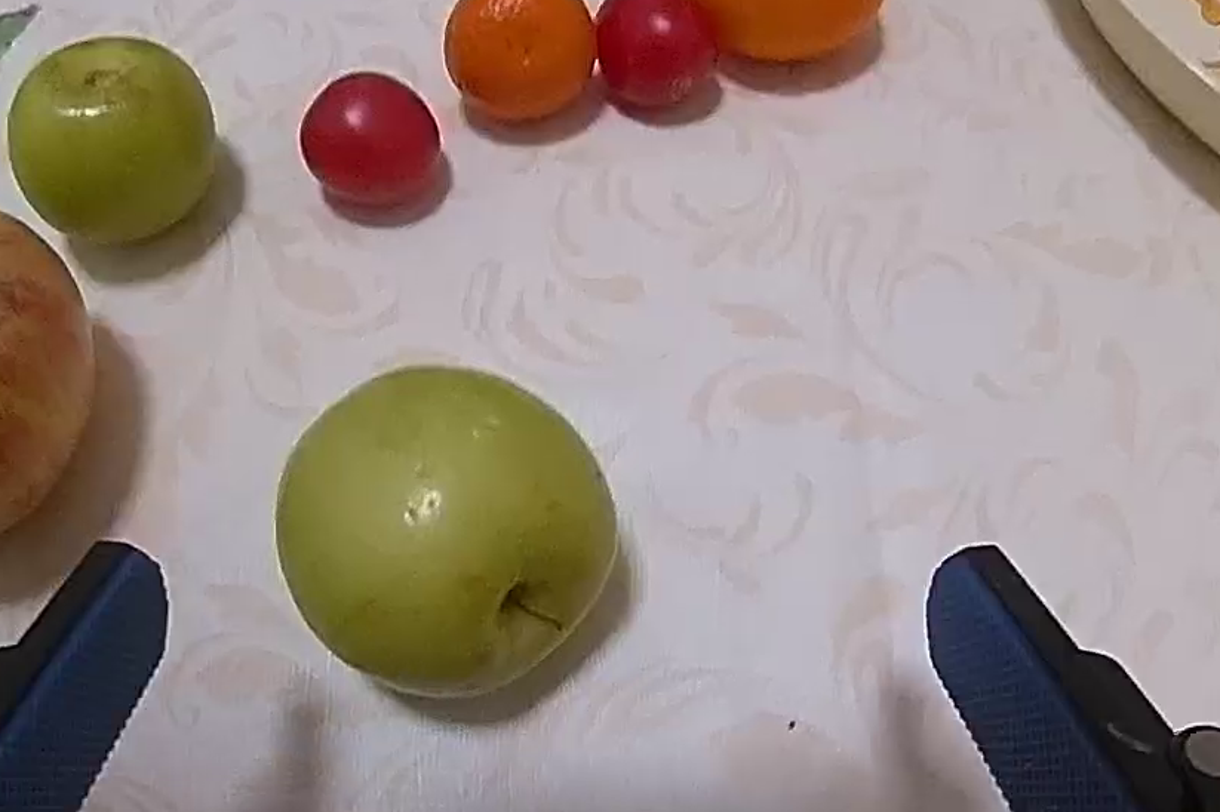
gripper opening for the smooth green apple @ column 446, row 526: 5.4 cm
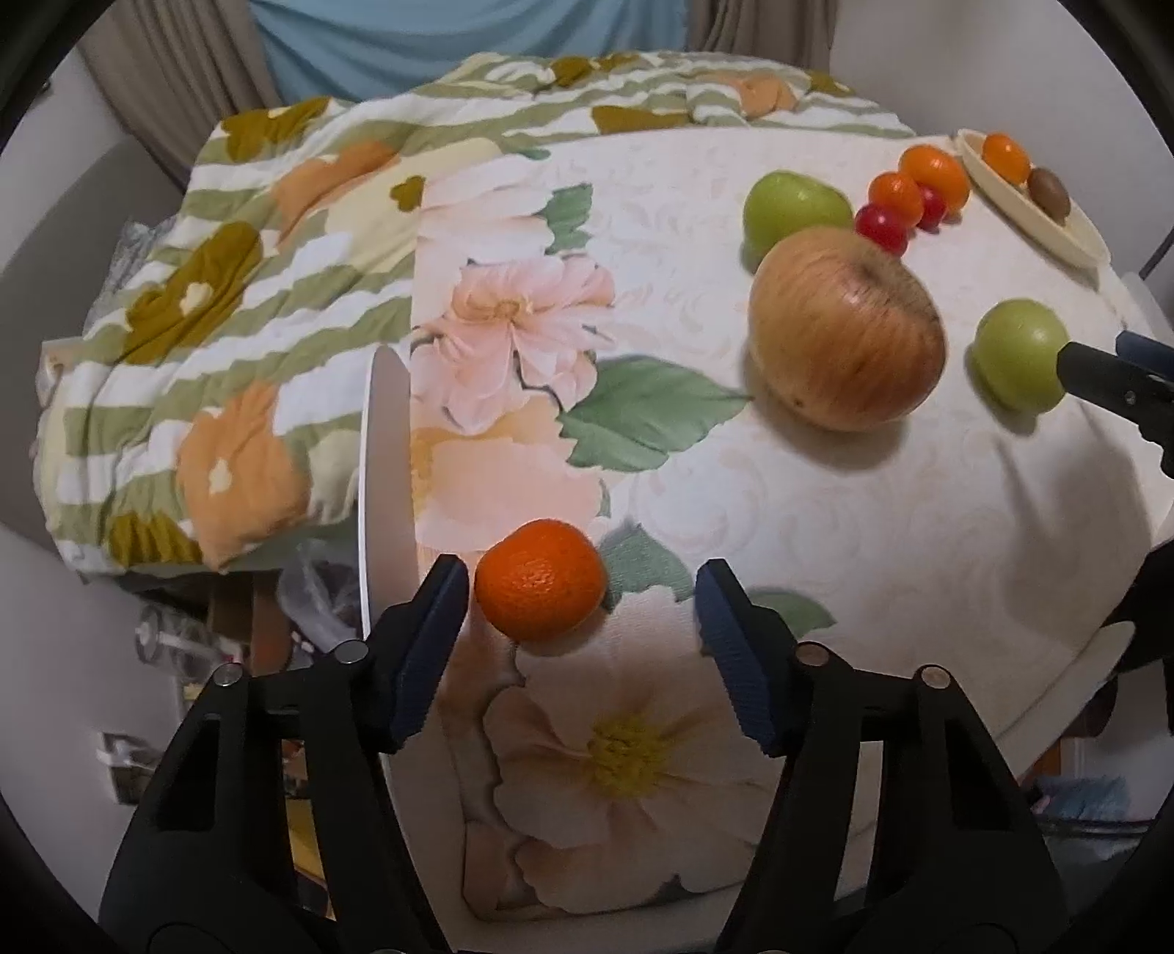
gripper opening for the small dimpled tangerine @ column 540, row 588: 3.5 cm
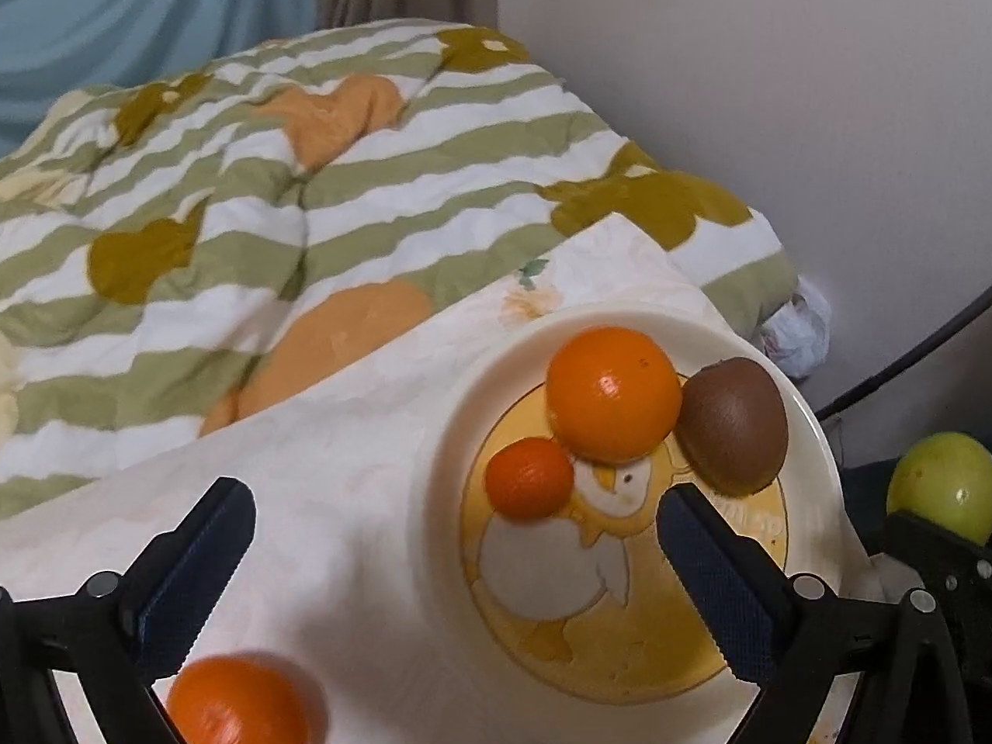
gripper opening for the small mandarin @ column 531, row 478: 3.5 cm
